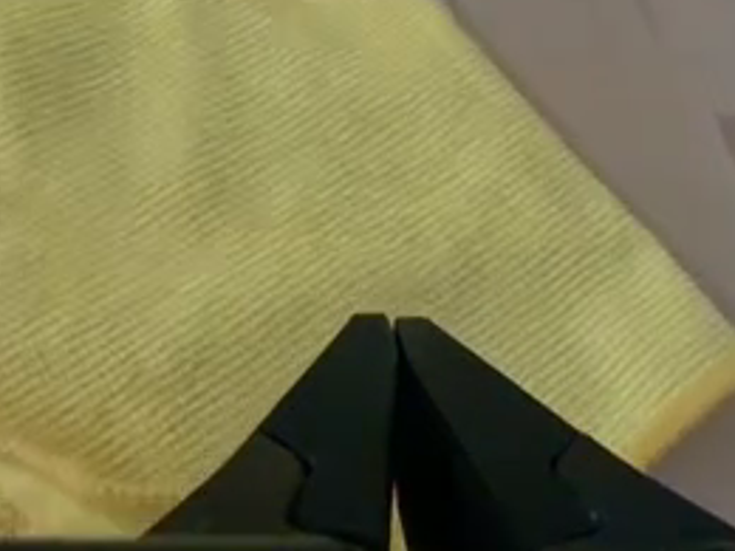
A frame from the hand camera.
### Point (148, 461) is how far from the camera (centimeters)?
Approx. 15.1 centimeters.

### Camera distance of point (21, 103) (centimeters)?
Approx. 17.1 centimeters.

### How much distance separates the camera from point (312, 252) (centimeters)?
Approx. 17.5 centimeters.

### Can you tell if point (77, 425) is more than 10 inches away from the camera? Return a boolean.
False

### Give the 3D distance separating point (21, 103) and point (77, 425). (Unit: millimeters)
Approx. 64 millimeters.

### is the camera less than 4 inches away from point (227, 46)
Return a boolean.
False

